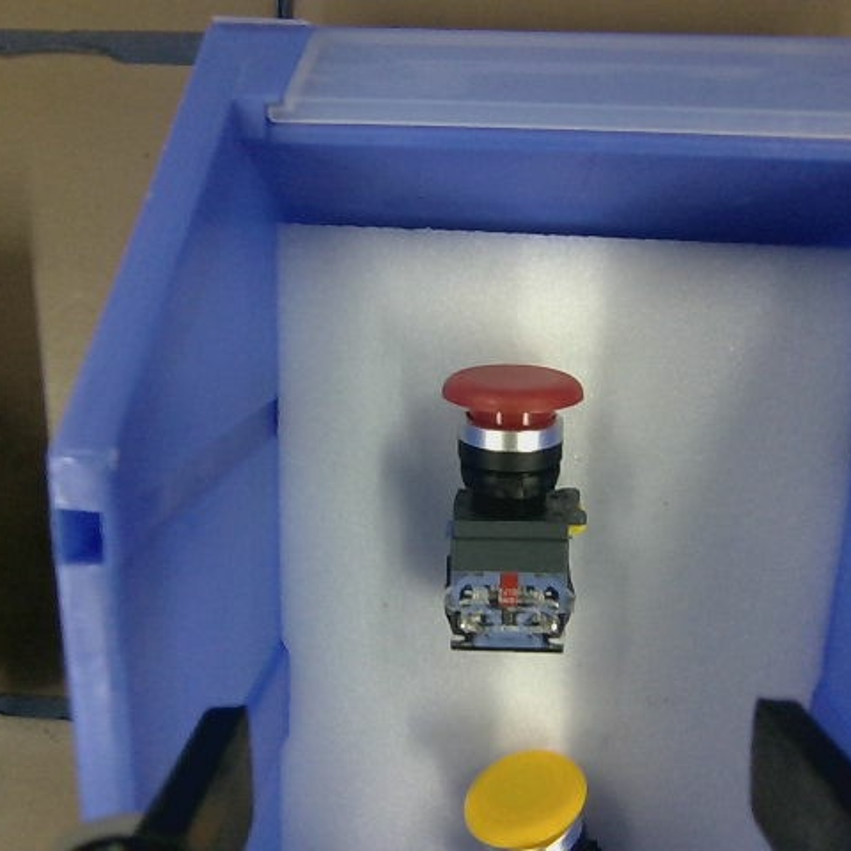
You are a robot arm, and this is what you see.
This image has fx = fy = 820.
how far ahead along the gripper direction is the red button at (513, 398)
64 mm.
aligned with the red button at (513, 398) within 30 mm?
No.
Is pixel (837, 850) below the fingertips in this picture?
Yes.
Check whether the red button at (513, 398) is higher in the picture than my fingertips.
Yes.
